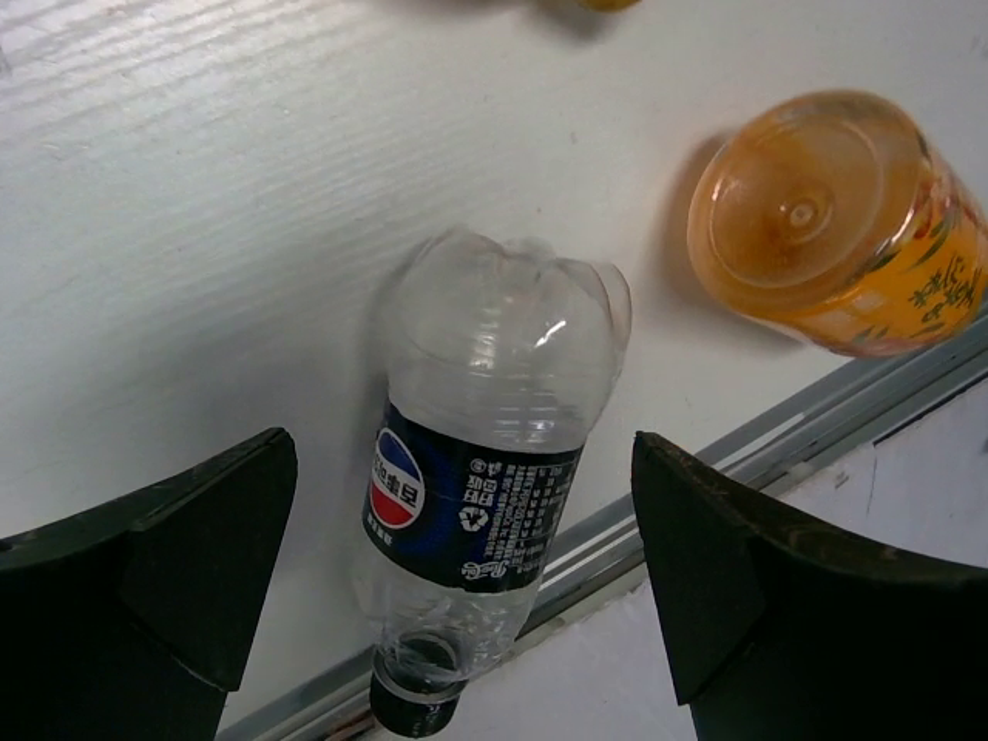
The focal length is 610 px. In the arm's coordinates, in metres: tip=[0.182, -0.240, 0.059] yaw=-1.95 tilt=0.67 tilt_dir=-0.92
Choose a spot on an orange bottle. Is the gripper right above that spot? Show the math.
Orange bottle: pixel (839, 235)
Where the gripper would land: (460, 444)
Gap right in the image ~ 0.098 m
Gap up in the image ~ 0.048 m
Image right, in the arm's axes = (cos(yaw), sin(yaw)) = (cos(-1.95), sin(-1.95)) = (-0.370, -0.929)
Image up, in the arm's axes = (-sin(yaw), cos(yaw)) = (0.929, -0.370)
Move = gap right * image right + gap up * image up = 0.098 * (-0.370, -0.929) + 0.048 * (0.929, -0.370) = (0.008, -0.109) m
New position = tip + move = (0.182, -0.240) + (0.008, -0.109) = (0.190, -0.349) m
Length of the move = sqrt(0.008**2 + (-0.109)**2) = 0.109 m
Lined up (within 0.02 m)? 0.109 >= 0.02, so no
